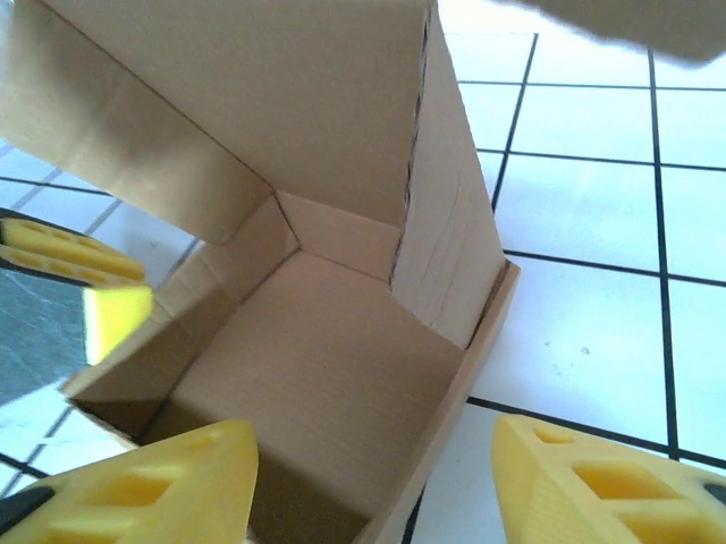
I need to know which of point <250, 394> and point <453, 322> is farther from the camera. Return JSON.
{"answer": "point <250, 394>"}
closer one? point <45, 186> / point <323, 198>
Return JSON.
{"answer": "point <323, 198>"}
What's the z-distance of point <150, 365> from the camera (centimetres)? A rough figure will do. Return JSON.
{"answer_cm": 23}
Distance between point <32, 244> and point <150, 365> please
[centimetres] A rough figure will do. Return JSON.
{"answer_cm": 8}
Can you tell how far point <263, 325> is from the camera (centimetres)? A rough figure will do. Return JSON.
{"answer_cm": 27}
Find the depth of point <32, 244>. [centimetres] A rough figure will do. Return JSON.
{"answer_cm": 19}
